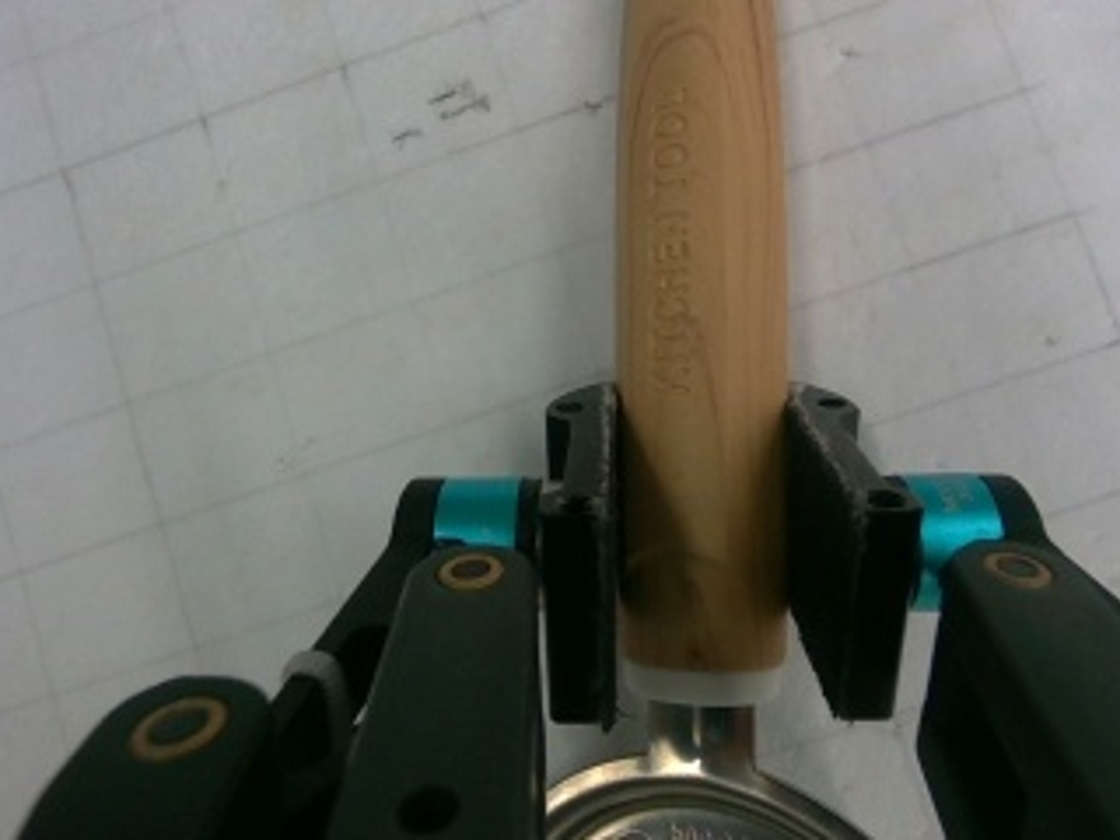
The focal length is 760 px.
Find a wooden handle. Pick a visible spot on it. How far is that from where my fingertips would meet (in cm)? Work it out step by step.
Where the fingertips would meet: pixel (676, 462), depth ≈ 11.2 cm
Wooden handle: pixel (701, 180), depth ≈ 8.4 cm
Ahead = object depth − fingertip depth = 8.4 − 11.2 = -2.8 cm
Right of the fingertips ≈ 0.1 cm
Down from the fingertips ≈ -3.3 cm
Distance = √(ahead² + right² + down²) = √((-2.8)² + 0.1² + (-3.3)²) = 4.3 cm
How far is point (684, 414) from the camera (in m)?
0.083
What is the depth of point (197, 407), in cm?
11.6
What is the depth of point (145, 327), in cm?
11.7
